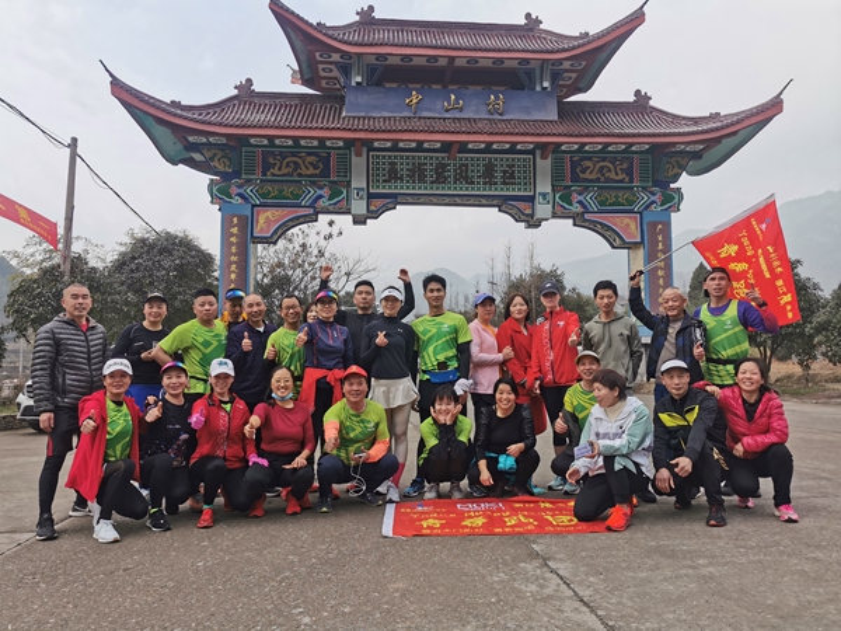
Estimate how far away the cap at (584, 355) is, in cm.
496.0
